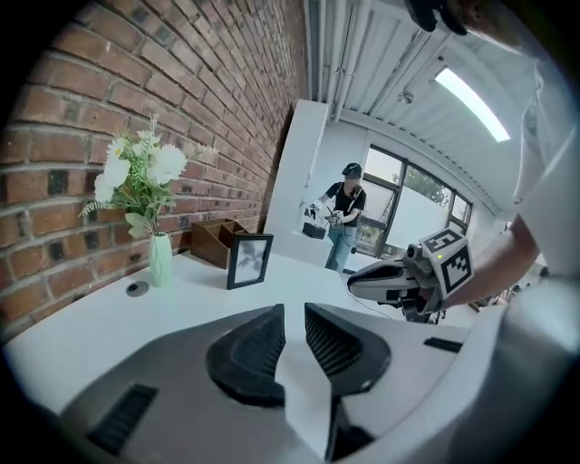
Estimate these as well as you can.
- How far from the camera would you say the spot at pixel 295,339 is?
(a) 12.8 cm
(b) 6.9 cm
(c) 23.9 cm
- (c) 23.9 cm
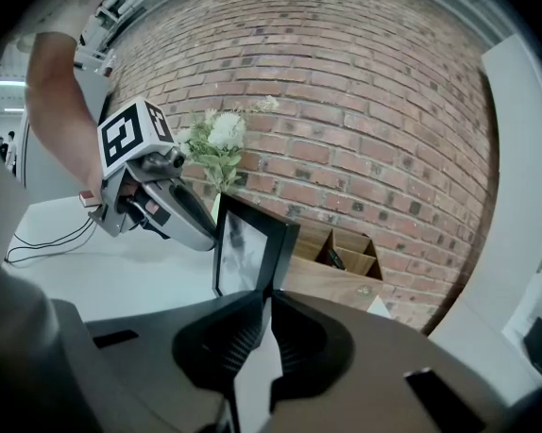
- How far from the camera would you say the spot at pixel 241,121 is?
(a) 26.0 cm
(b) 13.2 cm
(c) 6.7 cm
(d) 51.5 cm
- (a) 26.0 cm
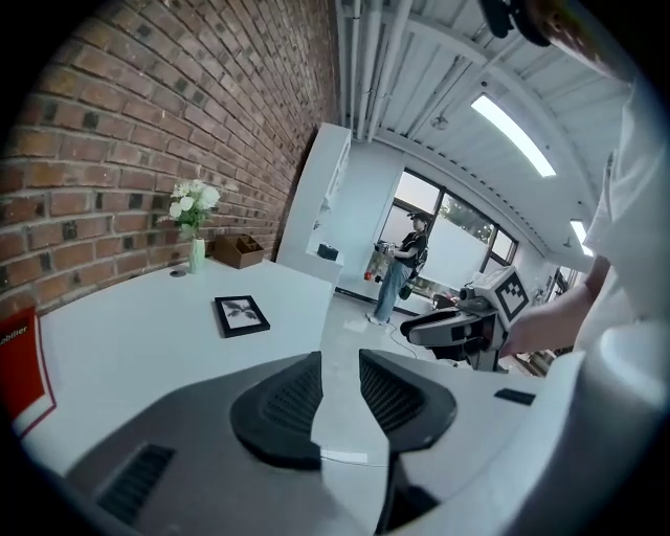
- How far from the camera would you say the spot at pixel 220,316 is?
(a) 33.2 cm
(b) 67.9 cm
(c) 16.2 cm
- (a) 33.2 cm
